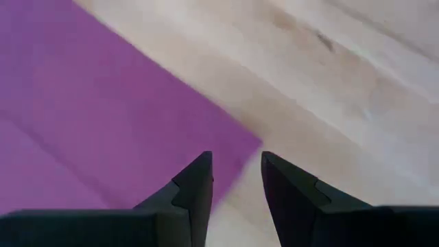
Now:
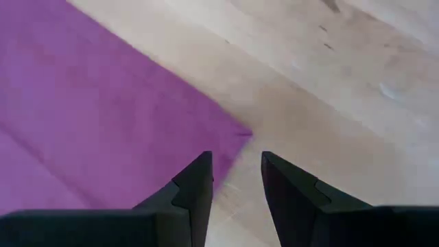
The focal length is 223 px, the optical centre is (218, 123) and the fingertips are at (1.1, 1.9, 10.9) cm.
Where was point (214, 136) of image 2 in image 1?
[227, 142]
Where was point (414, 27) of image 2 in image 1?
[390, 68]
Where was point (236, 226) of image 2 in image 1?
[244, 222]
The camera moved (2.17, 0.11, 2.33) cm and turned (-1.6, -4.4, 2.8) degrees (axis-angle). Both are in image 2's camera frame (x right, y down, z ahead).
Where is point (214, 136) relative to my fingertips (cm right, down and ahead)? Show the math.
In image 1: (227, 142)
Lens distortion: small
With the camera's turn undone = (227, 142) rotated by (1.6, 4.4, -2.8) degrees = (245, 135)
Disparity in x = 245 - 214 = 31 px
Pixels from centre = 245 - 218 = 27 px
Depth = (focal length × move right - pixels from centre × move ahead) / disparity = (223 × 2.17 - 27 × 2.33) / 31 = (483.91 - 62.91) / 31 = 421 / 31 = 13.6 cm
Right of the camera = (x - centre x) × depth / focal length = (214 - 218) × 13.6 / 223 = -0.2 cm
Down from the camera = (y - centre y) × depth / focal length = (136 - 123) × 13.6 / 223 = 0.8 cm
Offset = (right, down, depth) - fingertips = (-0.2, 0.8, 13.6) - (1.1, 1.9, 10.9) = (-1.3, -1.1, 2.7) cm
Would the fingertips close on that exact spot? no
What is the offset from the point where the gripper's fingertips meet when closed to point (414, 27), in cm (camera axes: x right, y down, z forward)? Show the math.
In image 1: (390, 68)
Lens distortion: small
With the camera's turn undone = (390, 68) rotated by (1.6, 4.4, -2.8) degrees = (417, 48)
Disparity in y = 48 - 27 = 21 px
Pixels from centre = 48 - 123 = -75 px
Depth = (focal length × move down - pixels from centre × move ahead) / disparity = (223 × 0.11 - (-75) × 2.33) / 21 = (24.53 - (-174.75)) / 21 = 199.28 / 21 = 9.5 cm
Right of the camera = (x - centre x) × depth / focal length = (414 - 218) × 9.5 / 223 = 8.3 cm
Down from the camera = (y - centre y) × depth / focal length = (27 - 123) × 9.5 / 223 = -4.1 cm
Offset = (right, down, depth) - fingertips = (8.3, -4.1, 9.5) - (1.1, 1.9, 10.9) = (7.2, -6.0, -1.4) cm
Would the fingertips close on that exact spot? no
